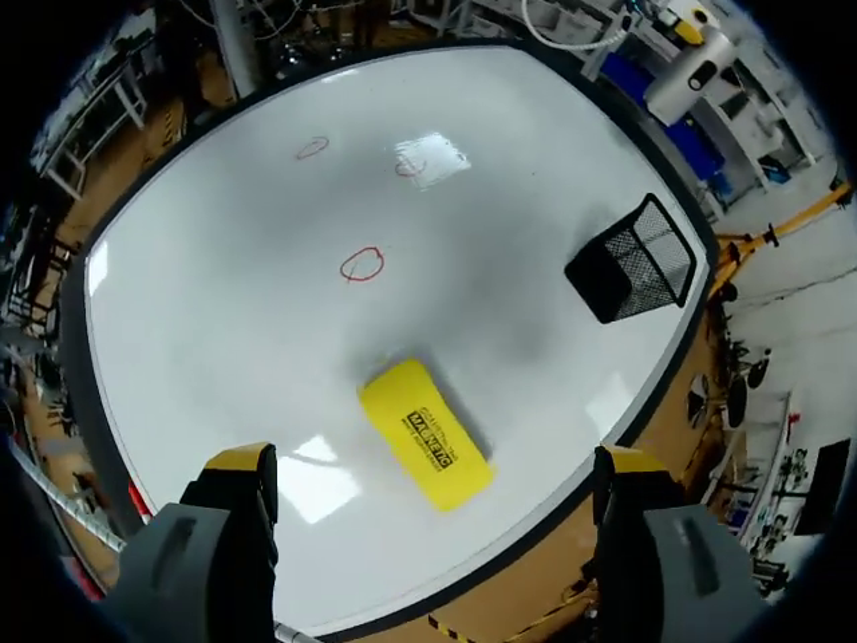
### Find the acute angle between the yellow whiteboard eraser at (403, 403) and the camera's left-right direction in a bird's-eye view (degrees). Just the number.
57

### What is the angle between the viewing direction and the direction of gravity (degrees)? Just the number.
14

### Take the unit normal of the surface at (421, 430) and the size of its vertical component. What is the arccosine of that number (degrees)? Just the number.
1

